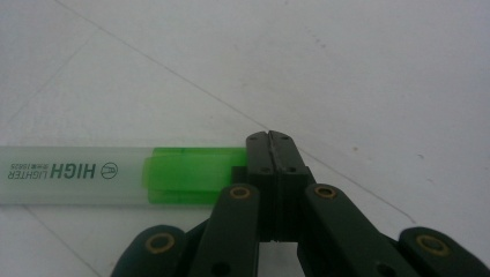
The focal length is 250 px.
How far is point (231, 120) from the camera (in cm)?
12.3
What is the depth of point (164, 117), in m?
0.12
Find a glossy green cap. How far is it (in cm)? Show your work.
Location: (186, 172)
Edge pixels: (143, 176), (230, 176)
Apparent size = 230 - 143 = 87 px
Actual size ≈ 3.1 cm
Depth = focal length × actual size / apparent size = 250 × 3.1 / 87 = 8.9 cm
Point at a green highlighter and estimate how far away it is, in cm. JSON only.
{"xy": [50, 176], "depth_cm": 10.6}
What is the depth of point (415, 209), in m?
0.11
